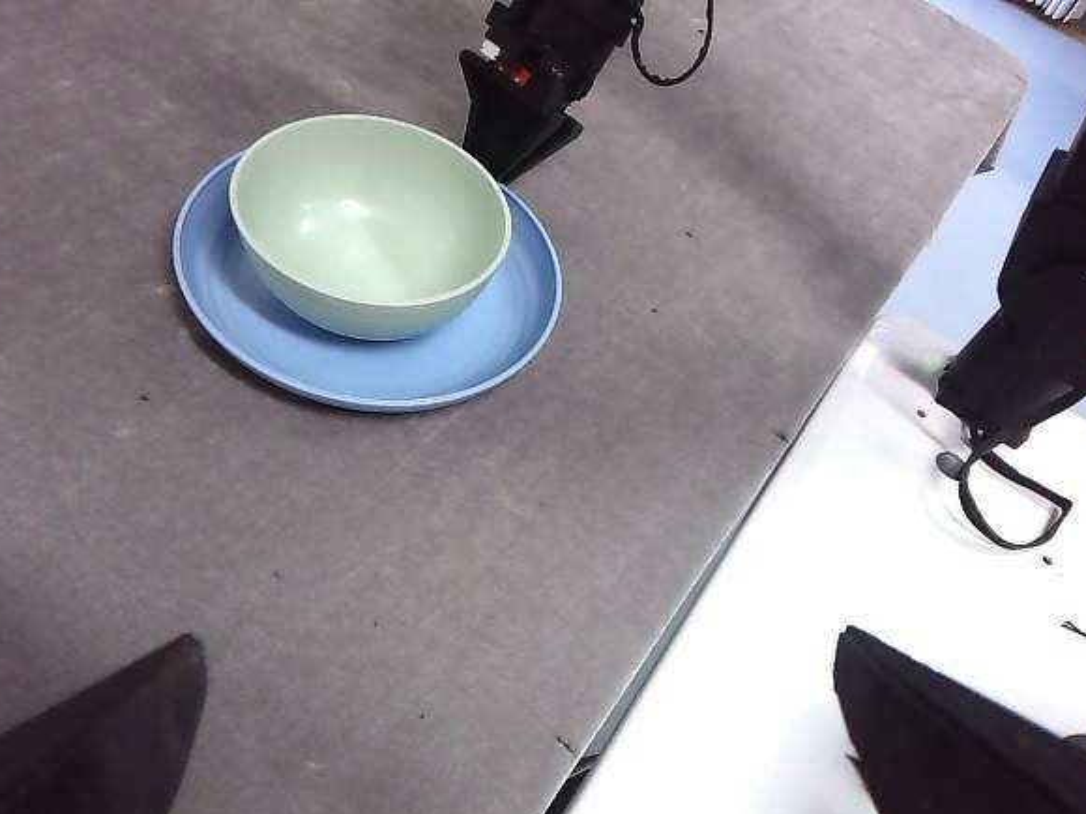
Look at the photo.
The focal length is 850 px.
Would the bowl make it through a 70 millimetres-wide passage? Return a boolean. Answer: False
